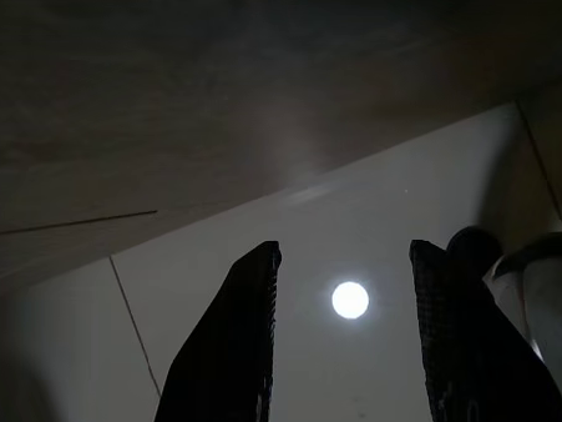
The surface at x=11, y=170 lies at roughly 0.113 meters from the camera.
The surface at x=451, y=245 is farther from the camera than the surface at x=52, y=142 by 0.499 meters.
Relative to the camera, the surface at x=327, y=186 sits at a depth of 0.650 meters.
